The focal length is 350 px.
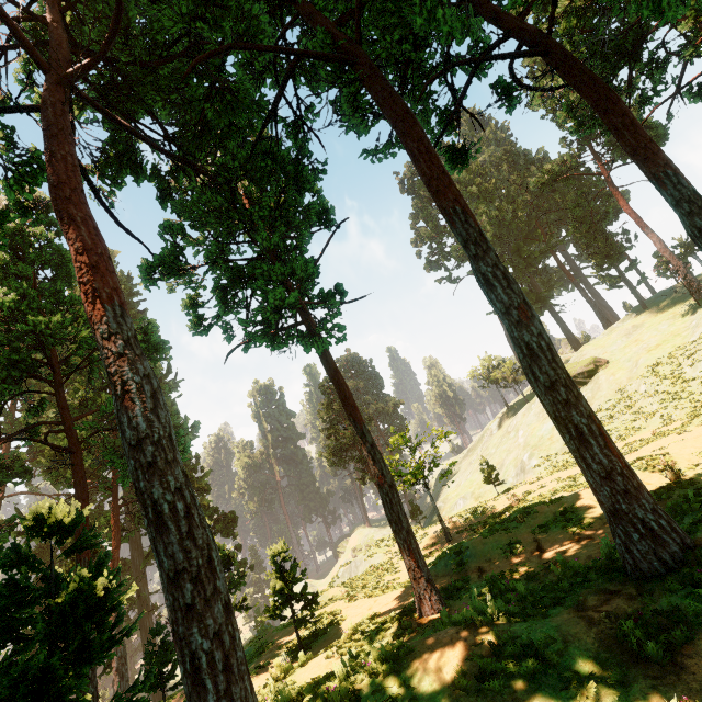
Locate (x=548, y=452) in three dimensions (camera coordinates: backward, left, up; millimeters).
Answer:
(-33750, -19037, -9756)

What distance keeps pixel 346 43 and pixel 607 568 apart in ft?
45.1

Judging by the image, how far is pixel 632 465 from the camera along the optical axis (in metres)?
13.5

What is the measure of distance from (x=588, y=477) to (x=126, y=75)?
1604cm

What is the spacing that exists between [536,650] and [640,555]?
8.00ft

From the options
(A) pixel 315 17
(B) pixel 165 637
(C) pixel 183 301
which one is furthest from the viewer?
(B) pixel 165 637

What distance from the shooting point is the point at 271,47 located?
27.1ft

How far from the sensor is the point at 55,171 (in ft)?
22.0

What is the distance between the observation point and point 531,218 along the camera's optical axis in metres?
60.6

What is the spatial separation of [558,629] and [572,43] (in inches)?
983

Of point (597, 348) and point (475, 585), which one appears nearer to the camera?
point (475, 585)

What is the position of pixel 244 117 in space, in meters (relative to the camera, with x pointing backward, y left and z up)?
(-9.91, 3.02, 6.58)

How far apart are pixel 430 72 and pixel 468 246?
277 inches

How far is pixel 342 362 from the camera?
249ft

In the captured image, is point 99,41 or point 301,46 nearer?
point 99,41

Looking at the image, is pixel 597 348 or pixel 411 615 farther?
pixel 597 348

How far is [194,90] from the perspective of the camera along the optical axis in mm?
11656

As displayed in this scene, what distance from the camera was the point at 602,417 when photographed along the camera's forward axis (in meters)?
30.5

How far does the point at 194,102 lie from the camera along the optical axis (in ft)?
36.0

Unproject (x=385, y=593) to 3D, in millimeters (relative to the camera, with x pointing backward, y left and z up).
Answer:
(-14930, -1470, -10334)

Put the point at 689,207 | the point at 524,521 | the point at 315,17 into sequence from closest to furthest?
the point at 689,207 → the point at 315,17 → the point at 524,521

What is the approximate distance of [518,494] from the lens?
26594 millimetres
